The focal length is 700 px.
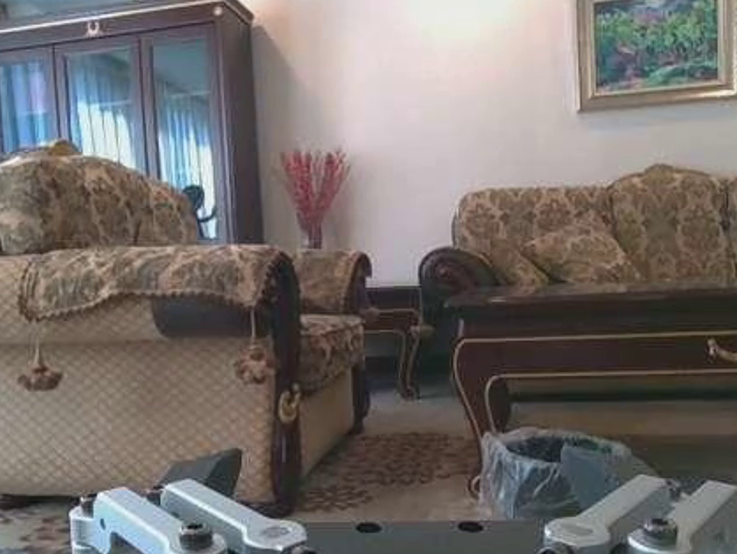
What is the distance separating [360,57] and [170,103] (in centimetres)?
103.5

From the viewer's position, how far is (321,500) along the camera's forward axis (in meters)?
1.748

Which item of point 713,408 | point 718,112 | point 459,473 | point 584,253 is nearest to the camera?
point 459,473

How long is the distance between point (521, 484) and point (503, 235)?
2.295m

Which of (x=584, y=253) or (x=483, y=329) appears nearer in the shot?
(x=483, y=329)

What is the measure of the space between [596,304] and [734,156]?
228.1 cm

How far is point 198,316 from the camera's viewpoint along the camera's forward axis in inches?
58.26

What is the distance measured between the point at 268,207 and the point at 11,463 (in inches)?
93.40

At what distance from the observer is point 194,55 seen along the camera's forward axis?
3.548 m

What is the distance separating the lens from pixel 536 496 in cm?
109.8

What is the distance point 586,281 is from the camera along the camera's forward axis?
2942 millimetres

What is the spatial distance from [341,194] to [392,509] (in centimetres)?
238.0

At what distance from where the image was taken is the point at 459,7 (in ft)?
12.018

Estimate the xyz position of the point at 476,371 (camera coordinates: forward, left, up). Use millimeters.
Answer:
(1689, -265, -232)

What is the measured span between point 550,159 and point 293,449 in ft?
8.033

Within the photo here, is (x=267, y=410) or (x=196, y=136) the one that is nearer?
(x=267, y=410)

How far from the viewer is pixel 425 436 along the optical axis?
91.55 inches

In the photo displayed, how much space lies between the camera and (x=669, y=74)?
135.74 inches

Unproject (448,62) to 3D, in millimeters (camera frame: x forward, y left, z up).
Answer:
(3678, -421, 1120)

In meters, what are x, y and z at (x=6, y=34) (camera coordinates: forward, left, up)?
(3.706, 1.927, 1.288)

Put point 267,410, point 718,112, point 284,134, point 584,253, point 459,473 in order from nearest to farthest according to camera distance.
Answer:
point 267,410, point 459,473, point 584,253, point 718,112, point 284,134

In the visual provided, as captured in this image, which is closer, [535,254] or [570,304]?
[570,304]

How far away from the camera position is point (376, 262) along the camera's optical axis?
3.716m
